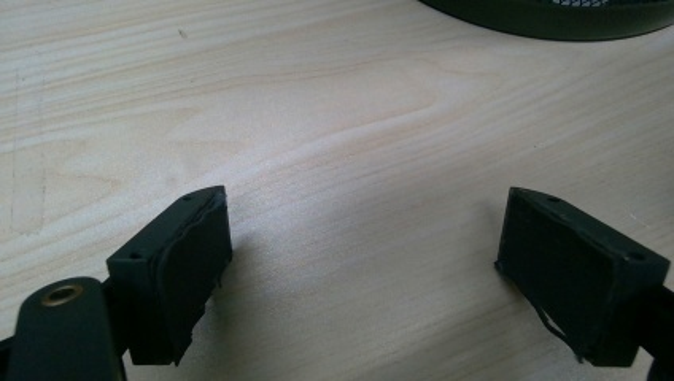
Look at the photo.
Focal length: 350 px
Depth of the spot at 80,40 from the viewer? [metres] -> 0.151 metres
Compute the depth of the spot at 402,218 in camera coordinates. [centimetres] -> 11.3 centimetres
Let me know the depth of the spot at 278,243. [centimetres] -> 10.9 centimetres
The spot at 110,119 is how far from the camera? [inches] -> 5.2 inches
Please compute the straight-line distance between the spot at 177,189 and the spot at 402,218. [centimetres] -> 7.7 centimetres
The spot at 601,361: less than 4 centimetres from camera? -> no
